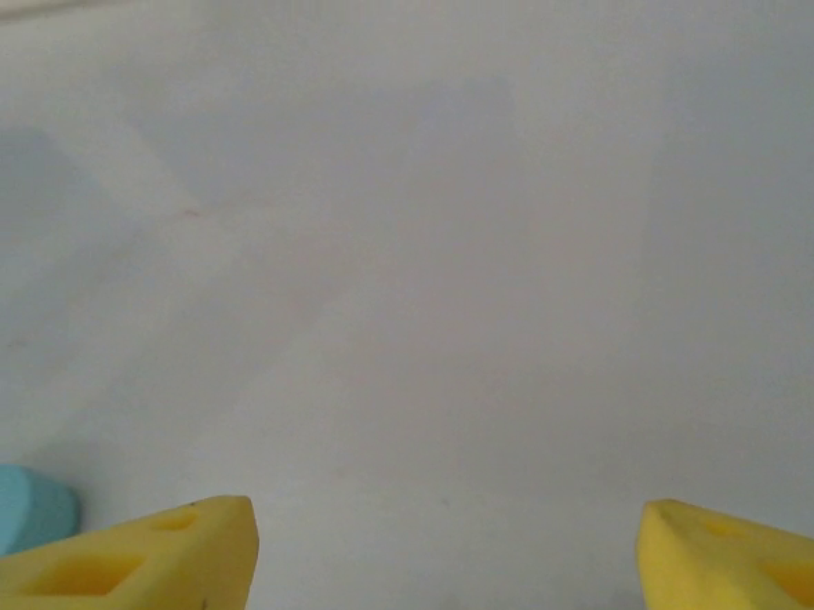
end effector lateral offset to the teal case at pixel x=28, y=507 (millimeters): left: 138
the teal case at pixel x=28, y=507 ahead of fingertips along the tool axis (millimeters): 62
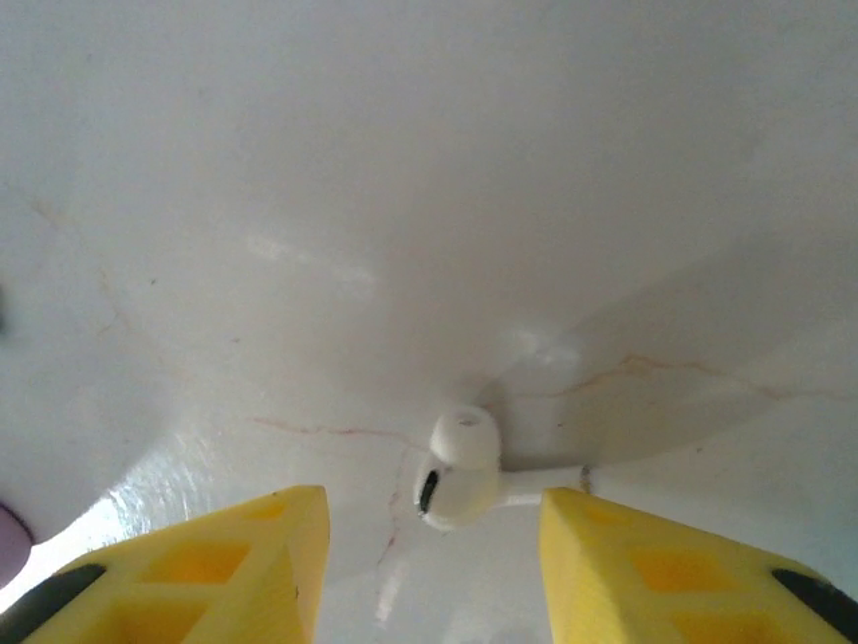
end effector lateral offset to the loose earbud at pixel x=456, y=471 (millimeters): right: 4
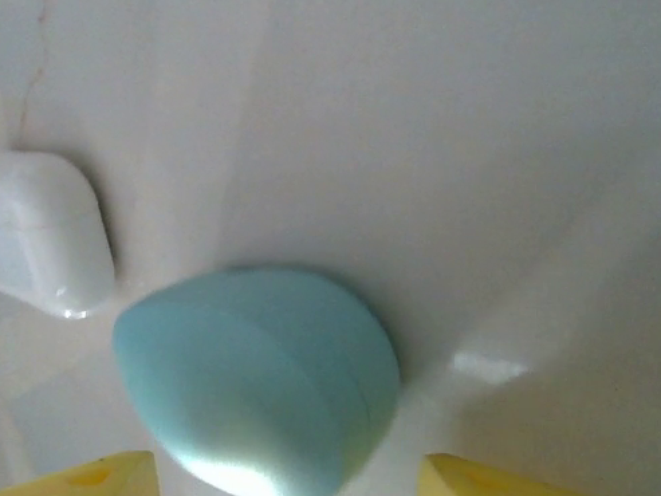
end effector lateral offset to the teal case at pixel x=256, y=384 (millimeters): left: 5
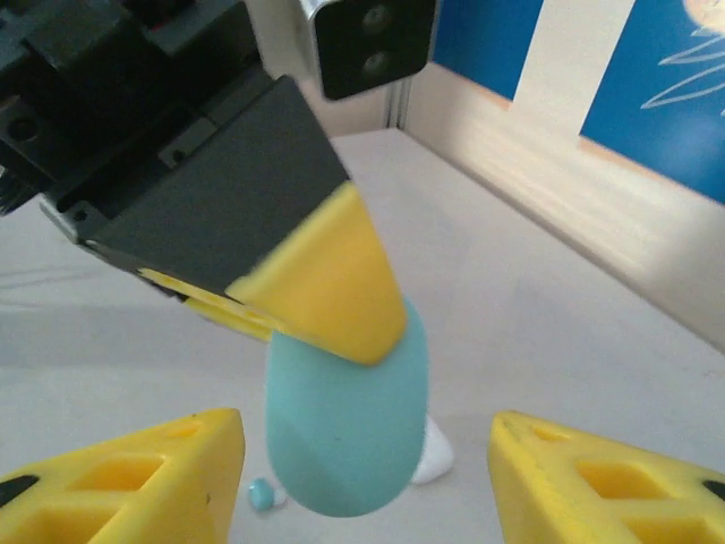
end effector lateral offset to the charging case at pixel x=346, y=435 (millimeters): left: 5
